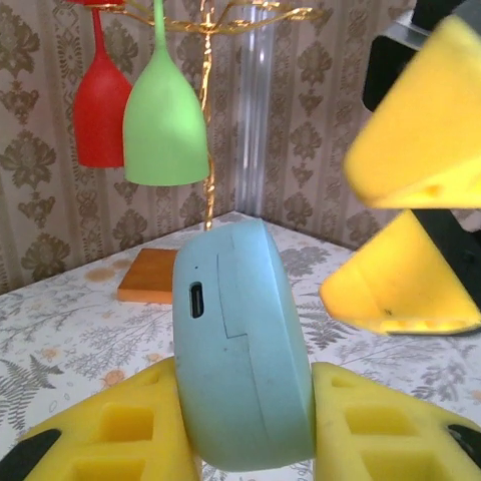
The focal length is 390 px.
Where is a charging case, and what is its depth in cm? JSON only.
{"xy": [245, 381], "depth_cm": 7.0}
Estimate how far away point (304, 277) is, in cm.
57.9
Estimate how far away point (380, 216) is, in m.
0.685
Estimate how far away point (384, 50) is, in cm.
17.3
